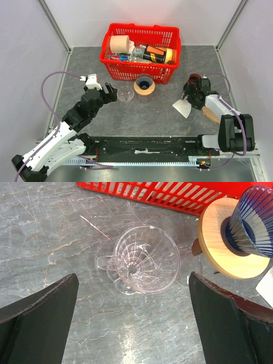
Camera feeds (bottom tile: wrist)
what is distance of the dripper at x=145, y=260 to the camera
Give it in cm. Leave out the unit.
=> 36.6
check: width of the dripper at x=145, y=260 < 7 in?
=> yes
